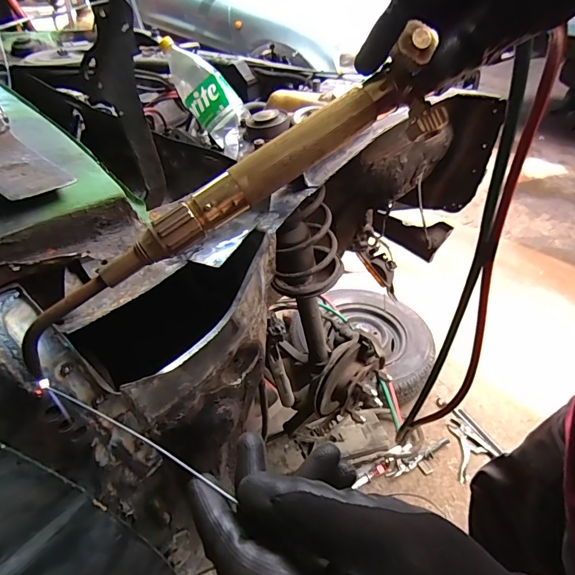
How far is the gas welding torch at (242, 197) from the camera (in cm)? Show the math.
Edge pixels: (24, 361), (439, 38)
True span ~ 32.3 cm
Span in the image = sqrt((439 - 24)**2 + (361 - 38)**2) = 526 px
Focal length ~ 400 px
Distance from the camera = focal length * true span / span in the image = 400 * 32.3 / 526 = 24.6 cm
